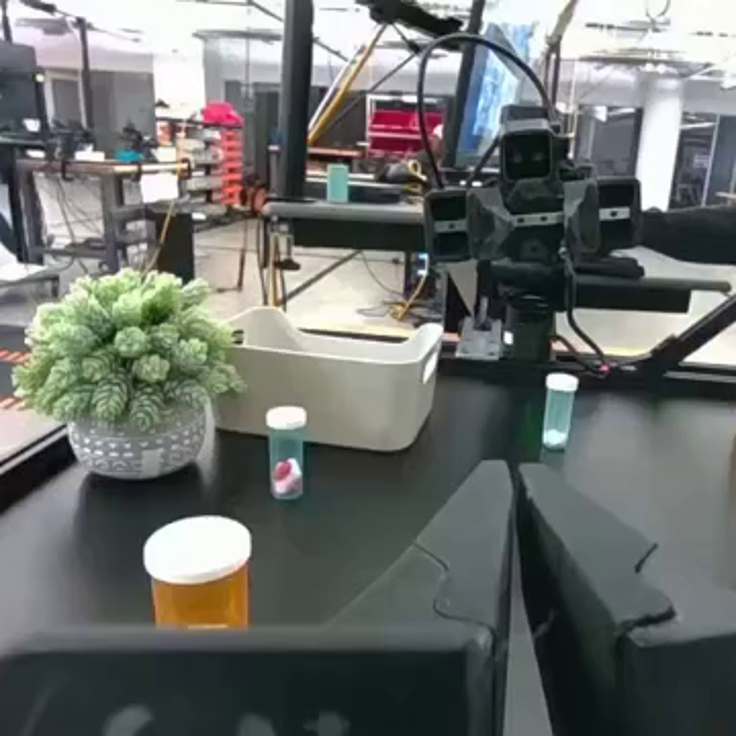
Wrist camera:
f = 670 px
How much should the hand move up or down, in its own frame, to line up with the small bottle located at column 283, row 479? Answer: Shift 13.7 centimetres down.
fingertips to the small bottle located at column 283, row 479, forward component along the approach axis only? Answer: The small bottle located at column 283, row 479: 25.0 centimetres.
